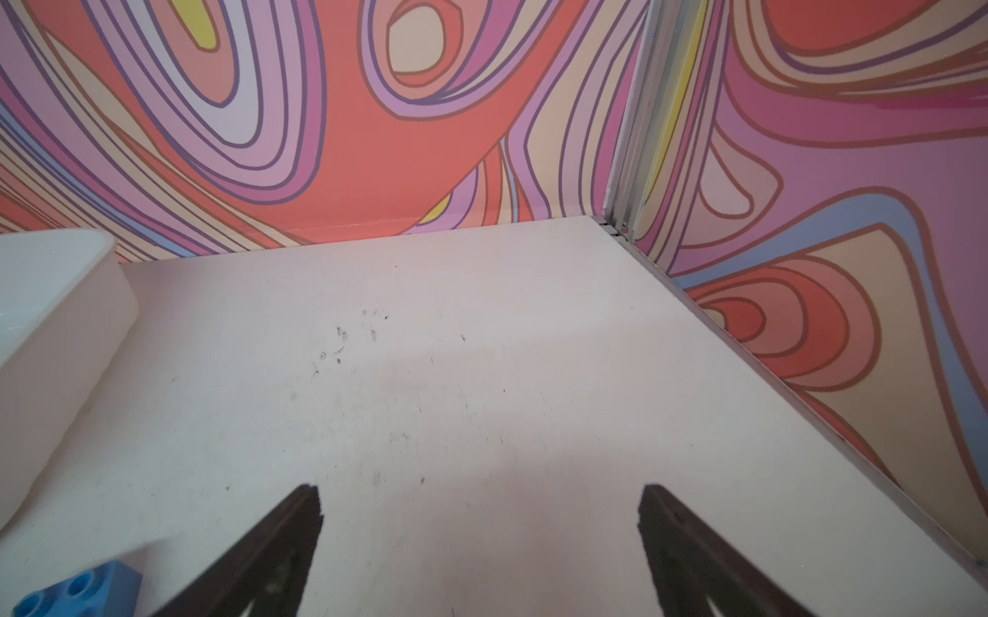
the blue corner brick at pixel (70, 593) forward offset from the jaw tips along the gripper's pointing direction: 17 mm
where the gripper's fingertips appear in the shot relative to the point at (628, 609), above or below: above
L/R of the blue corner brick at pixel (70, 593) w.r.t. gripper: left
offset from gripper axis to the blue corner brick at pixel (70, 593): 165 mm left and 75 mm down
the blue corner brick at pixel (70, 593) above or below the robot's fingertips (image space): below
